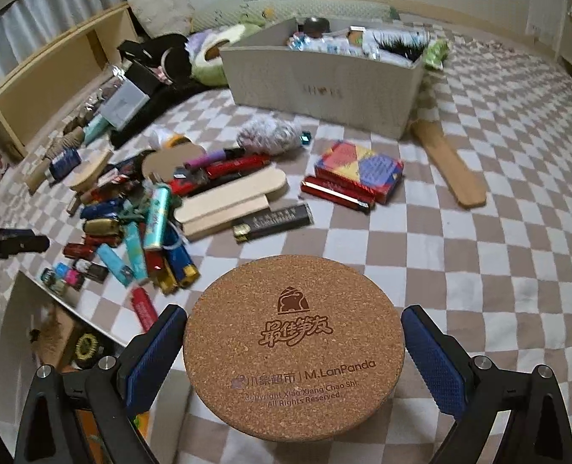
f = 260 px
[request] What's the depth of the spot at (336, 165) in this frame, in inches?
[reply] 10.9 in
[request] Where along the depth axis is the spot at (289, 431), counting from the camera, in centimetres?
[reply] 7.0 cm
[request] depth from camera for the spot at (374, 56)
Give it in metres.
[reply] 0.296 m
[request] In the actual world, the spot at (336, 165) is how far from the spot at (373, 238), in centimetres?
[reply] 9.3 cm
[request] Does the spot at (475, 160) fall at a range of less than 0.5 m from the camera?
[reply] Yes
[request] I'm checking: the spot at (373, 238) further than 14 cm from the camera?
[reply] Yes
